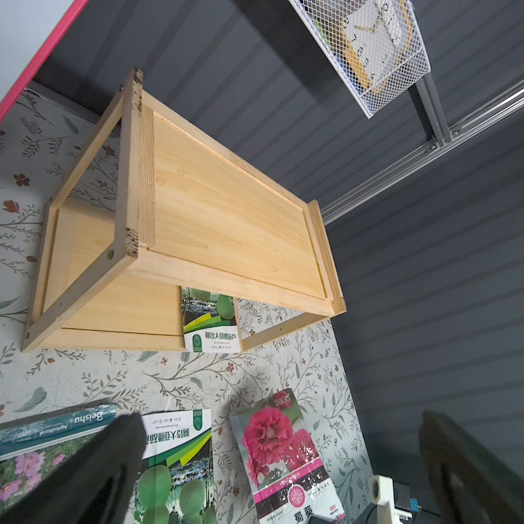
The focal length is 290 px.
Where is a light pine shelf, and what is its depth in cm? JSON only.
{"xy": [222, 204], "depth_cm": 29.9}
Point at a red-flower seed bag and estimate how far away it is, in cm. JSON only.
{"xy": [281, 453], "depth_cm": 43.1}
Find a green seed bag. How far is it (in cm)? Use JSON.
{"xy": [210, 322], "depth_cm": 47.4}
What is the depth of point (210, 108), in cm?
55.8
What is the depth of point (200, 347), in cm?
44.0
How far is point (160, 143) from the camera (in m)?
0.261
